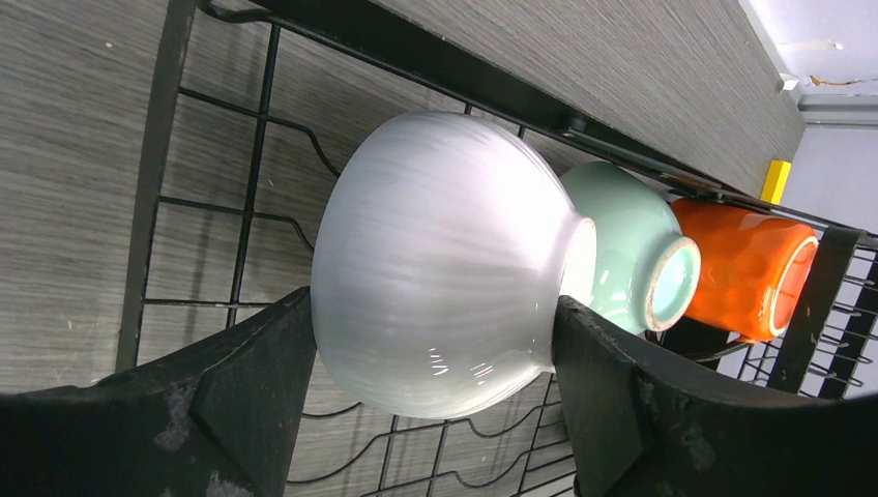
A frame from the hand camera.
For 'the gripper does not have the orange mug on its ___ side' to be inaccurate in the camera view, which word goes in the blank, right or left?
right
Suppose the orange mug gets flicked horizontally so it crosses the whole picture before leaving. Does it go left or right?
left
